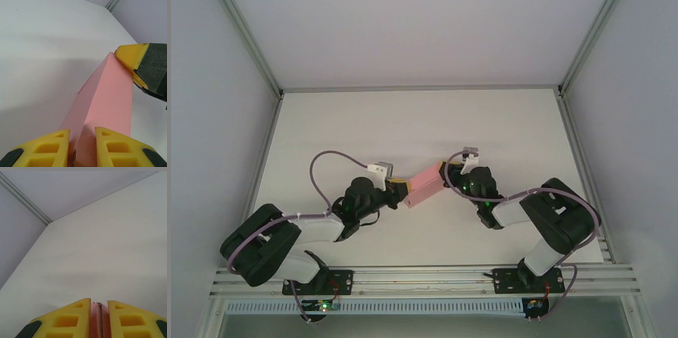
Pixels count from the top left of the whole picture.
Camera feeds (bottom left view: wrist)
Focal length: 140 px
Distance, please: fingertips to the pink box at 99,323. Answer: Close to 17 mm.
